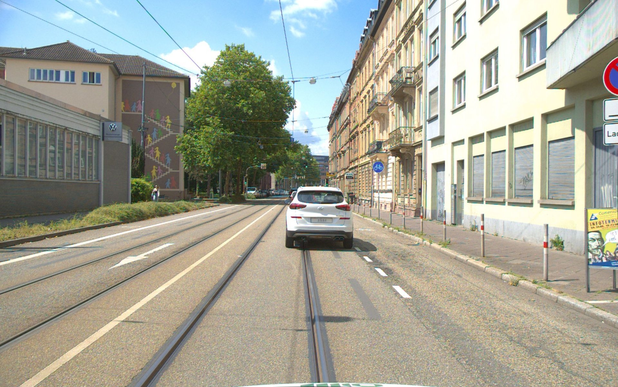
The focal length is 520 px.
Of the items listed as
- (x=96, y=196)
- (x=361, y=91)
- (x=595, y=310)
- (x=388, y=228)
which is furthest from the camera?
(x=361, y=91)

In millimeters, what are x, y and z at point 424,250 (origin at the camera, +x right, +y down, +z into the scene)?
(2994, 1561, 14117)

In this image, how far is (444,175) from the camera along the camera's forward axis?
25.6 metres

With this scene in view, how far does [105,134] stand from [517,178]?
27.3m

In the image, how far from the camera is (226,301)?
7247mm

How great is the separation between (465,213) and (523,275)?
475 inches

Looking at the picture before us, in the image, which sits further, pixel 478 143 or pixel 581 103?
pixel 478 143

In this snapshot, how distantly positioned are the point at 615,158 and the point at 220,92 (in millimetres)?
48221

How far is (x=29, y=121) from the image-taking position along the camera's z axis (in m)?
25.5

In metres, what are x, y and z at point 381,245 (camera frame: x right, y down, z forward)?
(1.98, 1.53, 15.28)

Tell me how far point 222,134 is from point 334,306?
48.2 metres

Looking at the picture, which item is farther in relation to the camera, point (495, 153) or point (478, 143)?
point (478, 143)

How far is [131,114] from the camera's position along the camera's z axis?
60.4 m

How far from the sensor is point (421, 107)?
29806mm

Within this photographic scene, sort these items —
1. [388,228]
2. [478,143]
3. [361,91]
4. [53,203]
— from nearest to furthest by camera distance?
[478,143], [388,228], [53,203], [361,91]

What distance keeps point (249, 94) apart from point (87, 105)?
16942 mm

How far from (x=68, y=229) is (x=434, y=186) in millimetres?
17166

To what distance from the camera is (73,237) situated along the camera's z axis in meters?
16.7

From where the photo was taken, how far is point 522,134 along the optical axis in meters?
16.4

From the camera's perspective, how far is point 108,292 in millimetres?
7699

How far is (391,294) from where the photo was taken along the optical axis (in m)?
7.93

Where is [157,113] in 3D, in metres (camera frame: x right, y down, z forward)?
(-18.39, -8.59, 61.12)

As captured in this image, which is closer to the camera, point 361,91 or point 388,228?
point 388,228
